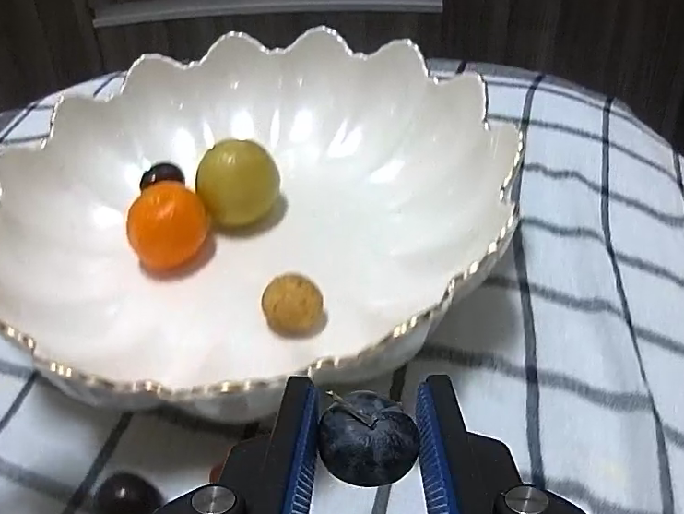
Set the gripper width for the small brown-yellow fruit at (x=289, y=301): how wide is it?
=> Around 1.1 inches.
Quick check: how far is the small brown-yellow fruit at (x=289, y=301) from the checked cloth at (x=612, y=351)?
=> Around 5.7 inches.
